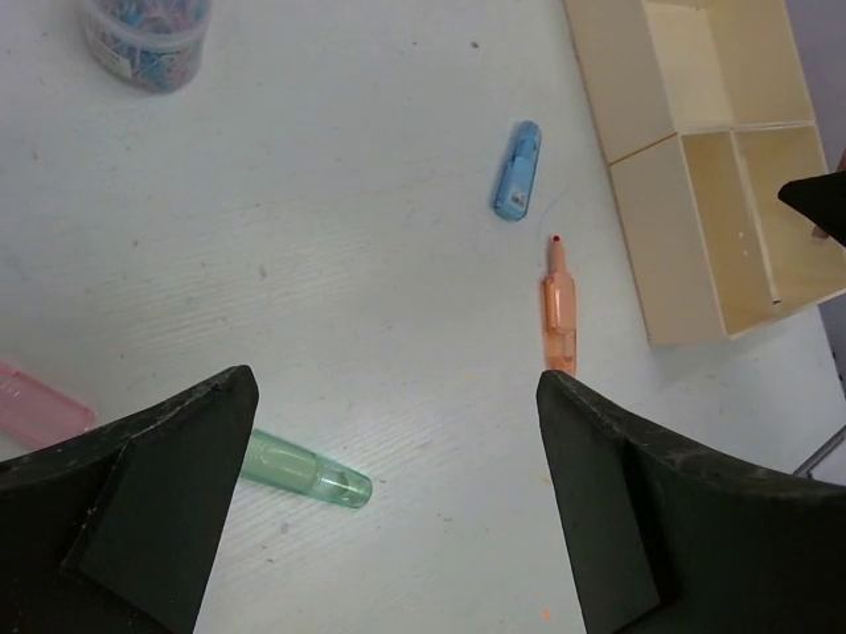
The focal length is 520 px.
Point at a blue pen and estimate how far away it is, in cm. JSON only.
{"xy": [512, 198], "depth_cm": 38.9}
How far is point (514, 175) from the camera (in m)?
0.394
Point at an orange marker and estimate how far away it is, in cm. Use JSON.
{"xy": [559, 287], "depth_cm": 40.5}
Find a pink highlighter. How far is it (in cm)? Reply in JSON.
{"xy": [42, 416], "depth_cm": 24.5}
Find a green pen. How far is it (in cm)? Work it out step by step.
Location: (278, 462)
Edge pixels: (301, 495), (314, 455)
Apparent size = √((314 − 301)² + (495 − 455)²) = 42 px
Actual size ≈ 2.4 cm
Depth = focal length × actual size / apparent size = 520 × 2.4 / 42 = 29.7 cm
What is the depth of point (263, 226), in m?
0.315
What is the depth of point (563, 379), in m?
0.131
